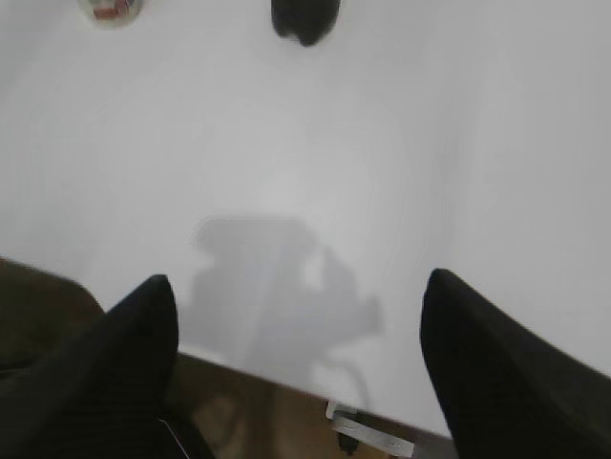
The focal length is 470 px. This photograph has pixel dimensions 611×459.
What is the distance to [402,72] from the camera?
43.6 cm

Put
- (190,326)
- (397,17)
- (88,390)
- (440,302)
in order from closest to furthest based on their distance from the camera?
(88,390) < (440,302) < (190,326) < (397,17)

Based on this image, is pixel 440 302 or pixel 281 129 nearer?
pixel 440 302

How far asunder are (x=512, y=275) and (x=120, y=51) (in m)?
0.380

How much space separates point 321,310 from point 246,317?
0.179 feet

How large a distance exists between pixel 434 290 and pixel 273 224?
262mm

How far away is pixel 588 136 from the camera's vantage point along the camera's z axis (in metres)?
0.427

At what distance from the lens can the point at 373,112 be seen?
16.38 inches

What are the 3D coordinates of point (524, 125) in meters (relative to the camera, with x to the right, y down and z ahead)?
(0.195, -0.078, 0.425)

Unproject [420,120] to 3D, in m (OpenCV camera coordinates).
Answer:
(0.100, -0.082, 0.418)

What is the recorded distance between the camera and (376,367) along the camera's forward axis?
1.096 feet

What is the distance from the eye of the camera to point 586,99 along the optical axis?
44.3 cm

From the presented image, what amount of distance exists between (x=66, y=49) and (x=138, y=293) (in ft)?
1.265

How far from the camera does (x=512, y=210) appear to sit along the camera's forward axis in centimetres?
39.2

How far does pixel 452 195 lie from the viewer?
392 millimetres

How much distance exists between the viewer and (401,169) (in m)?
0.397

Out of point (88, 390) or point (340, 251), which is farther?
point (340, 251)

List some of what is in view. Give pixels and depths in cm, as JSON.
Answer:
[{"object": "cola", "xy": [305, 19], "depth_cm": 42.0}]
